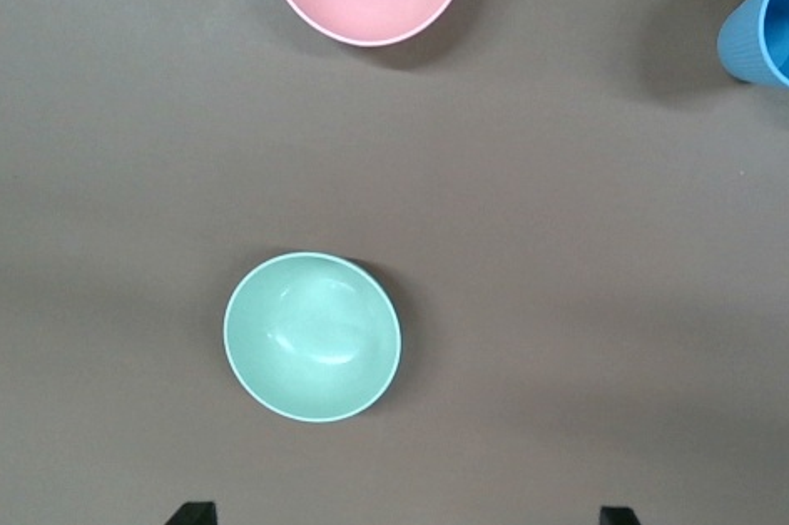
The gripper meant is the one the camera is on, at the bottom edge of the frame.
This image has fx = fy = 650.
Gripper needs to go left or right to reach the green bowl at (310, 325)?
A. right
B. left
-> B
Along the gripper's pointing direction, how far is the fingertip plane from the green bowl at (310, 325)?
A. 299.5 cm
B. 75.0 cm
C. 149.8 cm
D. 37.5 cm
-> D
